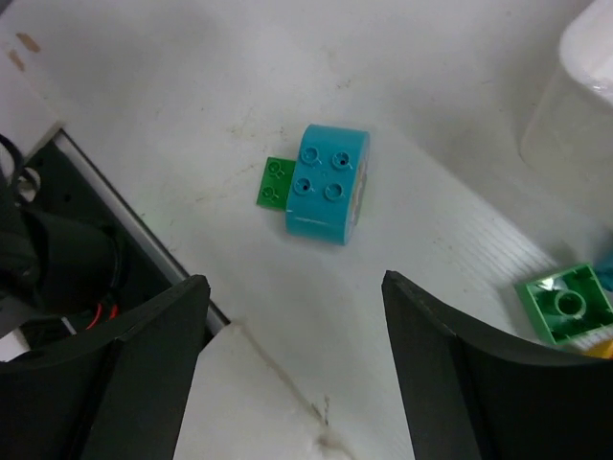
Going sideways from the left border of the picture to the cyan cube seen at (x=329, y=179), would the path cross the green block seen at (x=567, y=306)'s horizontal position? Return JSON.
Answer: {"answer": "no"}
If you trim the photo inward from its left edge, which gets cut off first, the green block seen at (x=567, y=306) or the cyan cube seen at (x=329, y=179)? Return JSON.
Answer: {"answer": "the cyan cube"}
